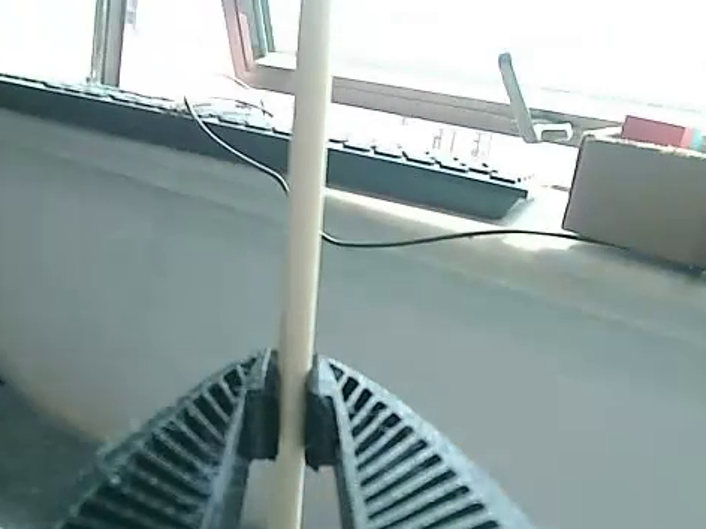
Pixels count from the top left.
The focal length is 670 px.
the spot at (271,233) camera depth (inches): 18
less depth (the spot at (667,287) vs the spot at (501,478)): spot at (667,287)
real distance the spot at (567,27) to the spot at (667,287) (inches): 18
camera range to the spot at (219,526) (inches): 3
